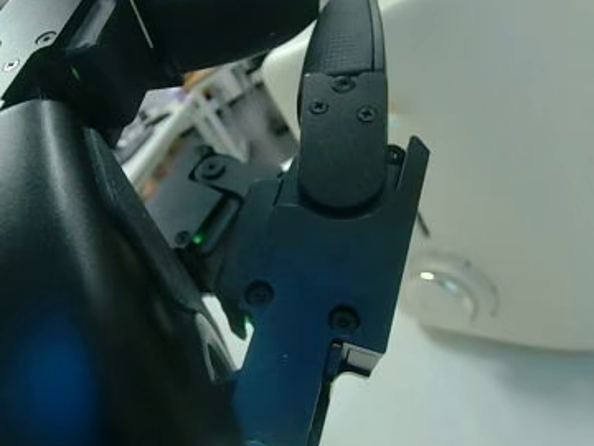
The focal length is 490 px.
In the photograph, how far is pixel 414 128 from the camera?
7.07 inches

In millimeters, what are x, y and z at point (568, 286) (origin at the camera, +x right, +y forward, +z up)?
(99, 193, -24)

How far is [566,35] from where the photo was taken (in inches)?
6.54

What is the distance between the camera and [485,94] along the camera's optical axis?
168 millimetres

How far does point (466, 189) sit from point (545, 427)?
10.1 cm

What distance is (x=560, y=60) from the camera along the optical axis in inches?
6.56

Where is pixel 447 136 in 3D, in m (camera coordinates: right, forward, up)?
(0.051, 0.177, 0.030)

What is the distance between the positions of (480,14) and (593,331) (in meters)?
0.13

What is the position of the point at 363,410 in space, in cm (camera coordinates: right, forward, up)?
(3.3, 25.2, -9.5)

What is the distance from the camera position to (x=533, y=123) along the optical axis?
17.0cm

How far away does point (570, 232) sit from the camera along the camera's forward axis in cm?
18.4

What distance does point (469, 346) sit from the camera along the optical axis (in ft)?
0.83

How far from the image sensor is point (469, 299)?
0.21 metres

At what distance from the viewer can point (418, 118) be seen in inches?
6.98

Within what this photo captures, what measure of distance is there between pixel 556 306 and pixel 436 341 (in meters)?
0.08
